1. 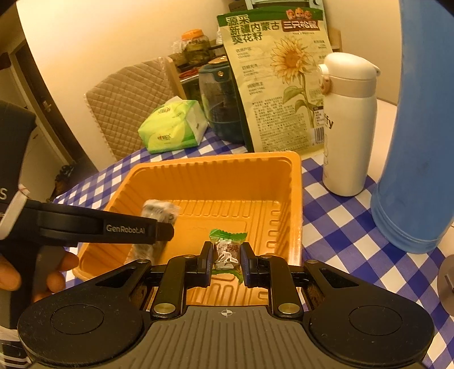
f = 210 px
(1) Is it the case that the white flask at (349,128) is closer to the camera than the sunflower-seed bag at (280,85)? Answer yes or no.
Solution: Yes
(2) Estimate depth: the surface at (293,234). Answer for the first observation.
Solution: 7.1 inches
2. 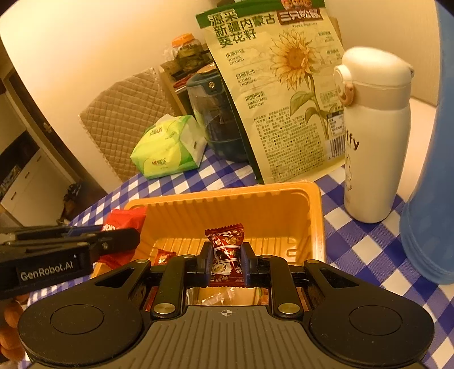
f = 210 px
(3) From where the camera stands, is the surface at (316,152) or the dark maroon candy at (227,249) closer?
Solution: The dark maroon candy at (227,249)
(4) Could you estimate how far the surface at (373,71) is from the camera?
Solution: 4.0 inches
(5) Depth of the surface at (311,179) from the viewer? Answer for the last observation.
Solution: 11.3 inches
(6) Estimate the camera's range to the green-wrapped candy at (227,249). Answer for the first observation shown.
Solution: 5.2 inches
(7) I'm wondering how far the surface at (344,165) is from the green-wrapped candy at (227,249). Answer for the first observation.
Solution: 7.6 inches
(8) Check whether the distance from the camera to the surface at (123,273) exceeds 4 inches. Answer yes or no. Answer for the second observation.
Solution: No
